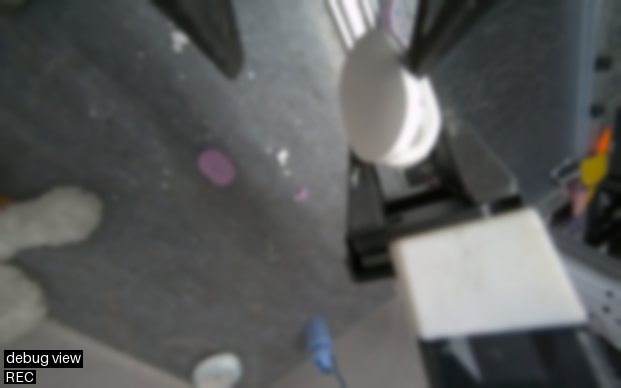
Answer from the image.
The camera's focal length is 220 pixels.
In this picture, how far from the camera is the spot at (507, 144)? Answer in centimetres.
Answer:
Around 51.8 centimetres
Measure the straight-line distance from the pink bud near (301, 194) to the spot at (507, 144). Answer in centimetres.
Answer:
Around 50.1 centimetres
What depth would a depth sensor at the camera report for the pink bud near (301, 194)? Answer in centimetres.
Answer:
Around 42.6 centimetres
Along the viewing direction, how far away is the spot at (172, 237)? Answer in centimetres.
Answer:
Around 40.5 centimetres
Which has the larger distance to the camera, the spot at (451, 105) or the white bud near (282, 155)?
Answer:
The white bud near (282, 155)
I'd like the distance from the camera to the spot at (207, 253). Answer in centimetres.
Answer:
Around 43.5 centimetres
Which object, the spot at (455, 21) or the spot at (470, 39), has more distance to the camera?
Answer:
The spot at (470, 39)
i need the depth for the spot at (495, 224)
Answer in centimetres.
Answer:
Around 4.7 centimetres
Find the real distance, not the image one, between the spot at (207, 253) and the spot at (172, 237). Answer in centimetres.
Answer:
Around 6.8 centimetres
